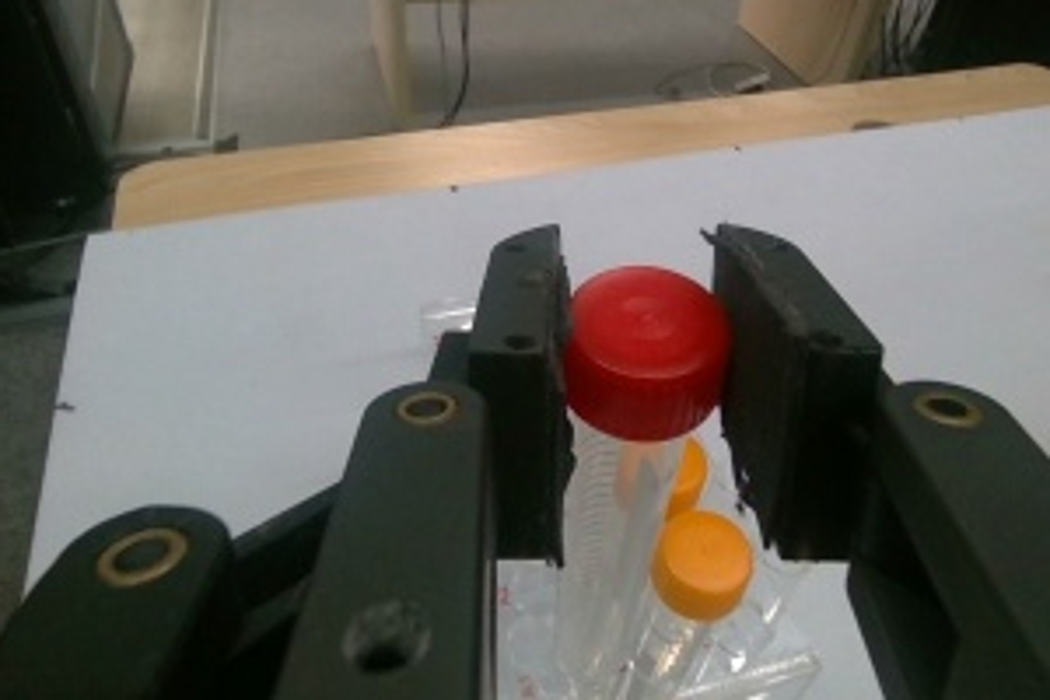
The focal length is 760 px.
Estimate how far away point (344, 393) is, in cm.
34.1
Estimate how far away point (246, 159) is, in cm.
50.7
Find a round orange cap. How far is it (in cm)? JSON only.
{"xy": [701, 561], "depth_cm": 16.1}
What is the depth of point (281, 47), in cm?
208.7
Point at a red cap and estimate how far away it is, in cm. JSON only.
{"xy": [649, 337], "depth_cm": 9.8}
